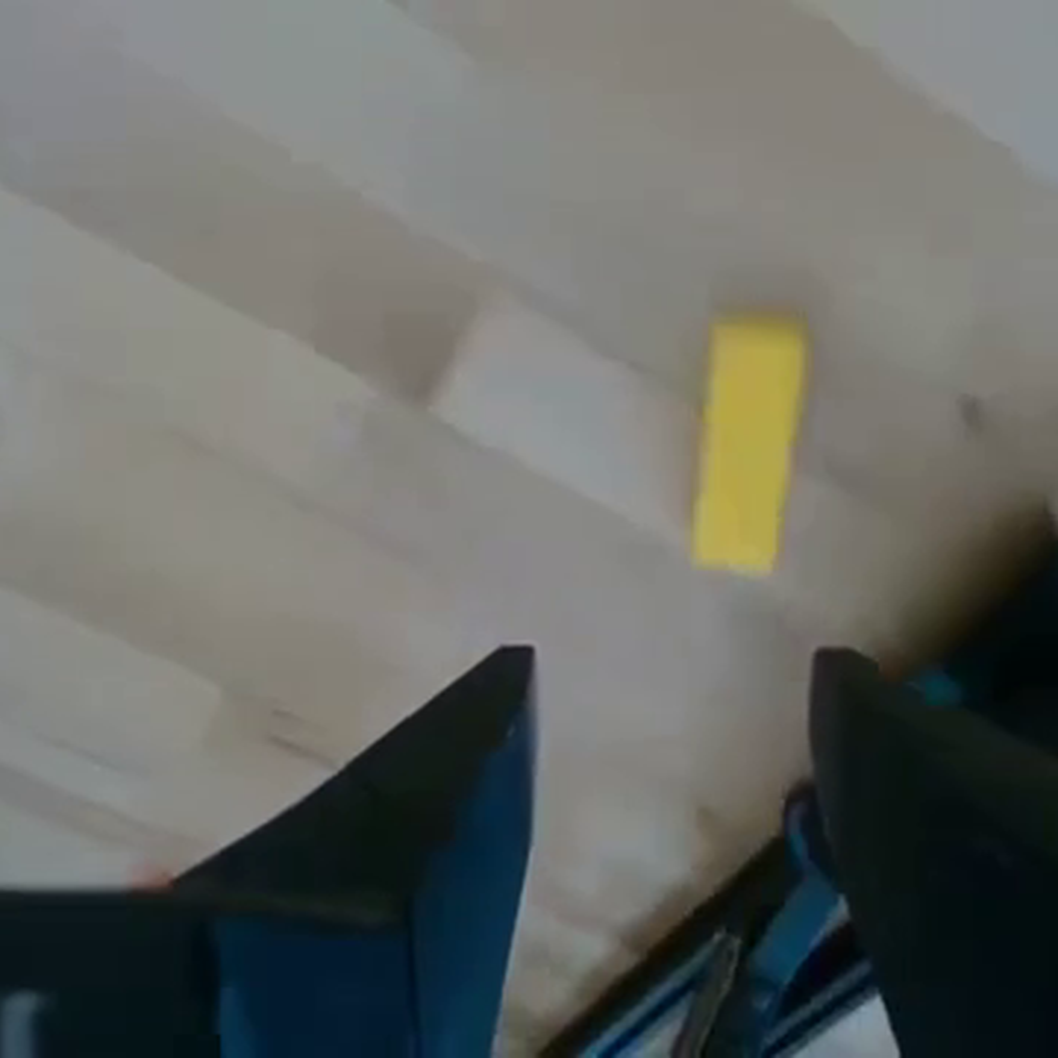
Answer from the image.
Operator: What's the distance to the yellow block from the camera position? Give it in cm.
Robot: Approximately 26.4 centimetres.
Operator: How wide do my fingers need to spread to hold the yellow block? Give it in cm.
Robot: That'd be about 2.4 centimetres.
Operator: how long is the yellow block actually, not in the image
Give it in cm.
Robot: It's about 7.6 centimetres long.
